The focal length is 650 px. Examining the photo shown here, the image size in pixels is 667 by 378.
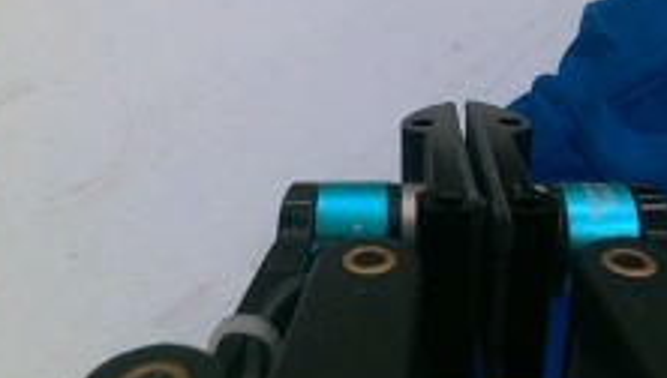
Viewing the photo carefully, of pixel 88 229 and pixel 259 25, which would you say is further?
pixel 259 25

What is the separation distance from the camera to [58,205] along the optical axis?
0.665ft

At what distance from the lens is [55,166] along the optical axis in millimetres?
211

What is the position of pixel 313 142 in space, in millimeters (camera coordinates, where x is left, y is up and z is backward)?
(6, 15, -210)

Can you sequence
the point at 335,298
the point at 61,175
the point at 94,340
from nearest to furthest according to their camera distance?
the point at 335,298 < the point at 94,340 < the point at 61,175

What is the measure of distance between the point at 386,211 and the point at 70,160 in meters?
0.153

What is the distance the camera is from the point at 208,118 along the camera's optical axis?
0.718 ft

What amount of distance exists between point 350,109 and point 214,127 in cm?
4.4

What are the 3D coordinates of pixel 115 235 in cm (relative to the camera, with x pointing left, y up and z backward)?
(6.2, -1.3, -19.5)

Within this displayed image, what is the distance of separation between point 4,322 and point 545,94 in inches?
6.03

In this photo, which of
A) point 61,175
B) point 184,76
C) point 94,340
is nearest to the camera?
point 94,340

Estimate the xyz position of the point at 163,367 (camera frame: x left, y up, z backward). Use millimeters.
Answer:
(15, -16, -63)

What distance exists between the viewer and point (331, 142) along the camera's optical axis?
210 mm

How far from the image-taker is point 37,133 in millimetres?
219

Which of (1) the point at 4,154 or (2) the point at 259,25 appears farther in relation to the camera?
(2) the point at 259,25

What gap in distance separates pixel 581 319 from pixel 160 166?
161mm

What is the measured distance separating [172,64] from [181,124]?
1.12 inches

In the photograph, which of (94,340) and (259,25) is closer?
(94,340)

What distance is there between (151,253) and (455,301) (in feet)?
0.411

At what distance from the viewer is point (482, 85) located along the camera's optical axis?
22.0 centimetres

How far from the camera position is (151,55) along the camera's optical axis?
0.237 meters

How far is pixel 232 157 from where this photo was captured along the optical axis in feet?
0.686

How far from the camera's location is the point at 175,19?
0.810 feet
